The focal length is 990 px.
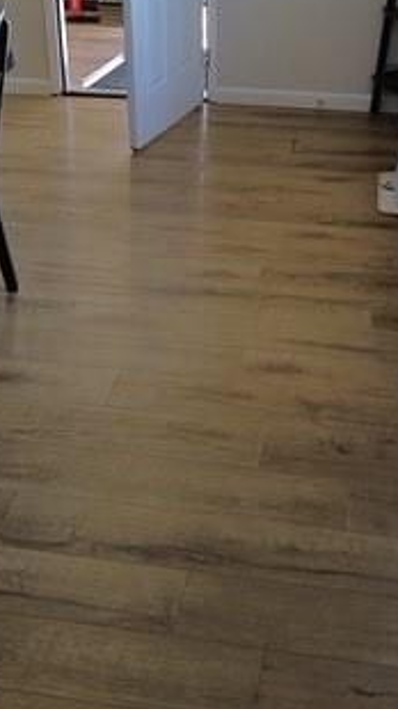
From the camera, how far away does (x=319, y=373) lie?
286 cm

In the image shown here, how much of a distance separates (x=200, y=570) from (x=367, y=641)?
38cm

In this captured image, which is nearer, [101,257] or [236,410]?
[236,410]

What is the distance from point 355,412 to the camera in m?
2.70

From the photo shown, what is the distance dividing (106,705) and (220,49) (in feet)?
12.2

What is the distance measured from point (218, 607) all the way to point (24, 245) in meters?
1.87

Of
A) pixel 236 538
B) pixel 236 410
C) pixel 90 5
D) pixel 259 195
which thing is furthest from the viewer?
pixel 90 5

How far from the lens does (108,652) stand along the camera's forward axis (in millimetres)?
2031

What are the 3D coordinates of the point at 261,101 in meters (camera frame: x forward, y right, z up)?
(5.01, 0.33, 1.31)

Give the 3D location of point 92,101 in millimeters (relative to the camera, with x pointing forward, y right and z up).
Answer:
(5096, -562, 1330)

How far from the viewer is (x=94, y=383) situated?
2835 millimetres

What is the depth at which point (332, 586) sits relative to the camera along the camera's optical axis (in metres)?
2.17

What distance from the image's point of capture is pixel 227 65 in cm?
496

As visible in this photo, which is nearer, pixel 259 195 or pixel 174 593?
pixel 174 593

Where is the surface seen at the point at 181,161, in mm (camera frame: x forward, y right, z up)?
(4334, -76, 859)

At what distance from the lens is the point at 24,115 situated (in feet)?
16.1

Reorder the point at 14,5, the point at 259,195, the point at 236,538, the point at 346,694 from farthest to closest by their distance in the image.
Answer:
1. the point at 14,5
2. the point at 259,195
3. the point at 236,538
4. the point at 346,694

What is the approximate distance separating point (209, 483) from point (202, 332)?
73 centimetres

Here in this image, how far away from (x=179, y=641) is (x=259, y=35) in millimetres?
3548

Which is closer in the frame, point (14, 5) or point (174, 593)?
point (174, 593)

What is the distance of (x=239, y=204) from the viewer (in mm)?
3919

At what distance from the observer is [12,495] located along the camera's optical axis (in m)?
2.42

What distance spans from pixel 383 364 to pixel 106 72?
10.8ft
